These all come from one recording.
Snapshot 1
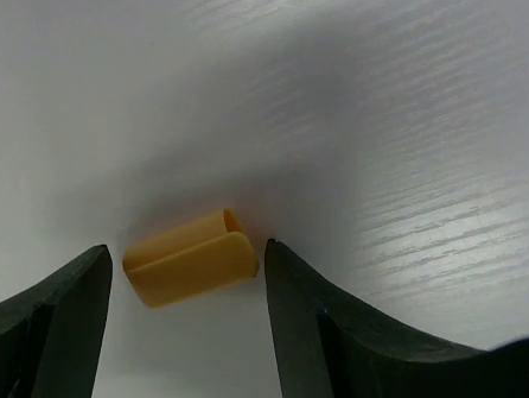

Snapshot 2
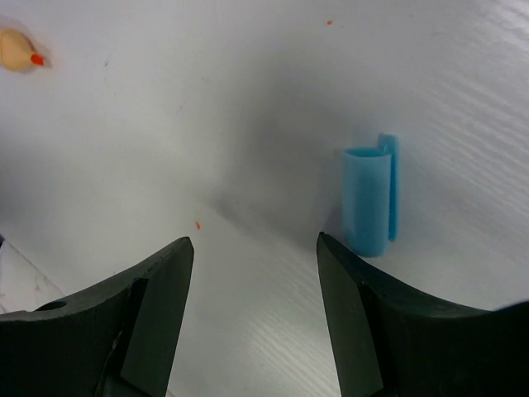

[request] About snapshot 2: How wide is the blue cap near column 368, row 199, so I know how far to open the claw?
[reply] 2.2 centimeters
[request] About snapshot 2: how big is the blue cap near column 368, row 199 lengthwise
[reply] 4.5 centimeters
